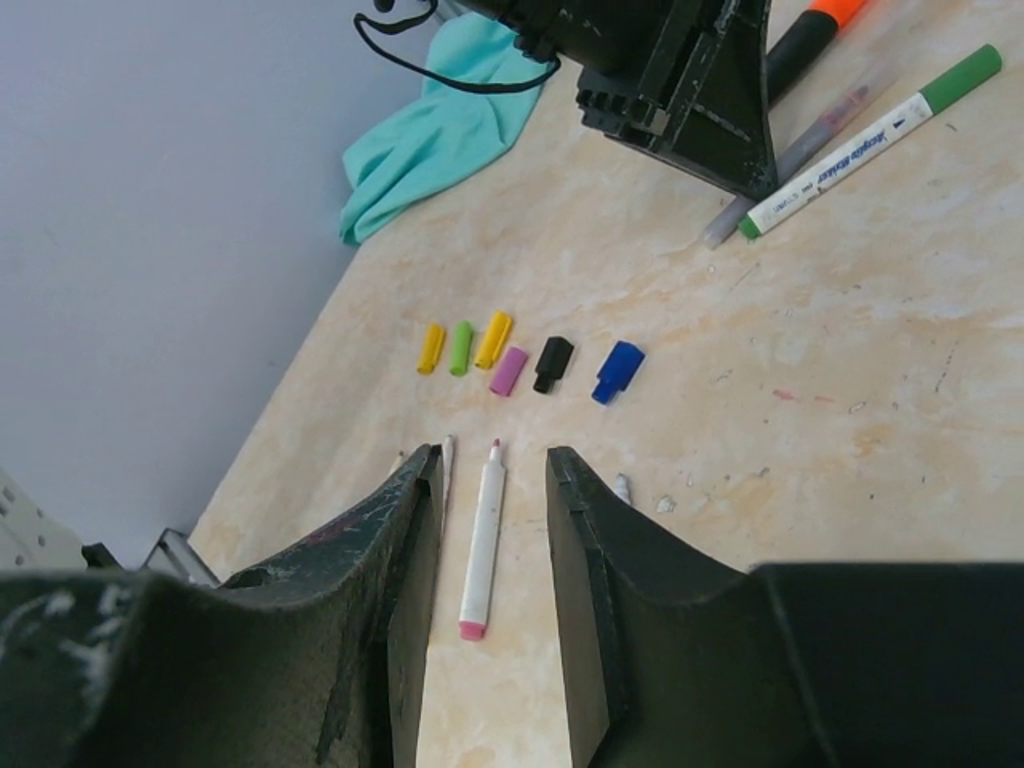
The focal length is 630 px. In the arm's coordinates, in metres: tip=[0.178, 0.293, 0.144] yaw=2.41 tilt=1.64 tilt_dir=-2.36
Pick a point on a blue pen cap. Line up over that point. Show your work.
Blue pen cap: pixel (628, 356)
Where the gripper would land: (744, 648)
Gap right in the image ≈ -0.013 m
Gap up in the image ≈ 0.149 m
Image right, in the arm's axes = (cos(yaw), sin(yaw)) = (cos(2.41), sin(2.41)) = (-0.744, 0.668)
Image up, in the arm's axes = (-sin(yaw), cos(yaw)) = (-0.668, -0.744)
Move = gap right · image right + gap up · image up = -0.013 · (-0.744, 0.668) + 0.149 · (-0.668, -0.744) = (-0.090, -0.120) m
Goal = tip + move = (0.178, 0.293) + (-0.090, -0.120) = (0.088, 0.173) m
Length of the move = √((-0.090)² + (-0.120)²) = 0.150 m
Lined up already (within 0.02 m)? 0.150 ≥ 0.02, so no
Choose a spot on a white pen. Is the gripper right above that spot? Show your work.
White pen: pixel (474, 612)
Where the gripper would land: (744, 648)
Gap right in the image ≈ -0.121 m
Gap up in the image ≈ 0.048 m
Image right, in the arm's axes = (cos(yaw), sin(yaw)) = (cos(2.41), sin(2.41)) = (-0.744, 0.668)
Image up, in the arm's axes = (-sin(yaw), cos(yaw)) = (-0.668, -0.744)
Move = gap right · image right + gap up · image up = -0.121 · (-0.744, 0.668) + 0.048 · (-0.668, -0.744) = (0.058, -0.117) m
Goal = tip + move = (0.178, 0.293) + (0.058, -0.117) = (0.236, 0.176) m
Length of the move = √(0.058² + (-0.117)²) = 0.131 m
Lined up (within 0.02 m)? 0.131 ≥ 0.02, so no
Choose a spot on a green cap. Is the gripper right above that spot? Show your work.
Green cap: pixel (951, 87)
Where the gripper would land: (744, 648)
Gap right in the image ≈ 0.165 m
Gap up in the image ≈ 0.194 m
Image right, in the arm's axes = (cos(yaw), sin(yaw)) = (cos(2.41), sin(2.41)) = (-0.744, 0.668)
Image up, in the arm's axes = (-sin(yaw), cos(yaw)) = (-0.668, -0.744)
Move = gap right · image right + gap up · image up = 0.165 · (-0.744, 0.668) + 0.194 · (-0.668, -0.744) = (-0.252, -0.034) m
Goal = tip + move = (0.178, 0.293) + (-0.252, -0.034) = (-0.074, 0.259) m
Length of the move = √((-0.252)² + (-0.034)²) = 0.254 m
Lined up (within 0.02 m)? 0.254 ≥ 0.02, so no
